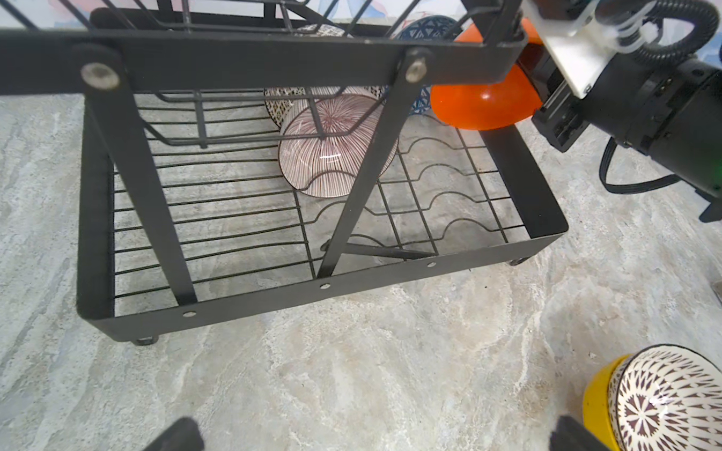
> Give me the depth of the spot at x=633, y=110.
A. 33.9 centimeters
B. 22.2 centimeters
B.
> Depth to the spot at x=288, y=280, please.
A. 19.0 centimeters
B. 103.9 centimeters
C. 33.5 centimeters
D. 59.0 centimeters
C.
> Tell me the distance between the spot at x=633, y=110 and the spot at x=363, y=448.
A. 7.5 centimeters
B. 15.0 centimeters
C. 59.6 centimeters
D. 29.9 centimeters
D.
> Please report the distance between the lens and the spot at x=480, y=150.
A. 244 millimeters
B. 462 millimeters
B.
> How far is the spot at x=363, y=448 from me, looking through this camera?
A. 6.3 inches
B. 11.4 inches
B.
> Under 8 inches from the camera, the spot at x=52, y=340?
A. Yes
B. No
B.
